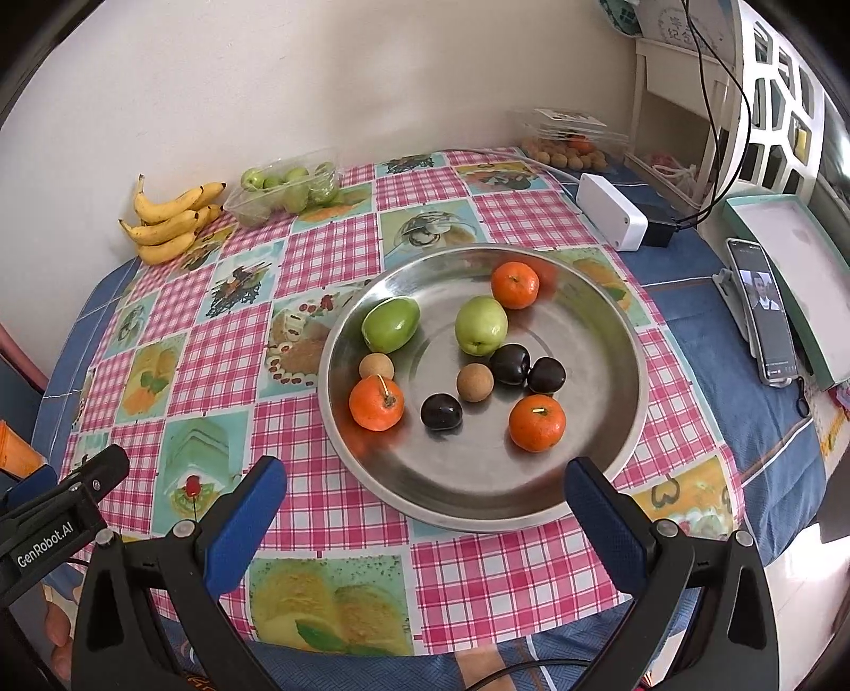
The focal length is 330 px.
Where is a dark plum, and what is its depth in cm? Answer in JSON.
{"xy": [441, 411], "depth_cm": 20.8}
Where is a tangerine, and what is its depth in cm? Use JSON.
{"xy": [537, 423], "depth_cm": 18.5}
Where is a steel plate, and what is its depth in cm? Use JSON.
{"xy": [611, 330], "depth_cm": 22.1}
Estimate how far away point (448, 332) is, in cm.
26.7
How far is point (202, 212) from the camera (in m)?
0.45
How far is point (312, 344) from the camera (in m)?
0.28
